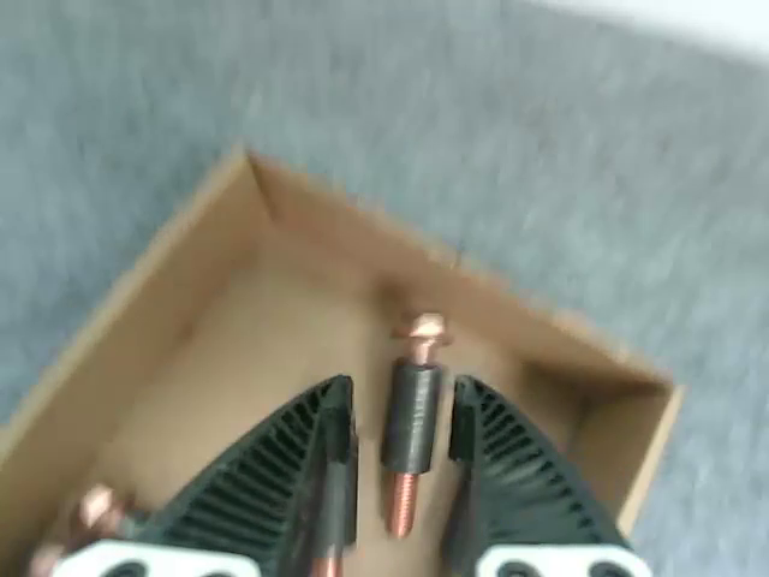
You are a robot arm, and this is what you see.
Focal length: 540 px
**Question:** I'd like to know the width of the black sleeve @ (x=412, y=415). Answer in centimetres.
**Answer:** 1.6

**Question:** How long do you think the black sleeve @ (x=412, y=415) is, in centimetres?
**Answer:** 3.5

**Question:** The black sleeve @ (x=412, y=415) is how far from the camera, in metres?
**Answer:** 0.180

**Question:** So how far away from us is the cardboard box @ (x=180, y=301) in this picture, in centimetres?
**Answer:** 18.0

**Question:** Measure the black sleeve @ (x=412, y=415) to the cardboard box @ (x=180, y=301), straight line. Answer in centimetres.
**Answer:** 8.6

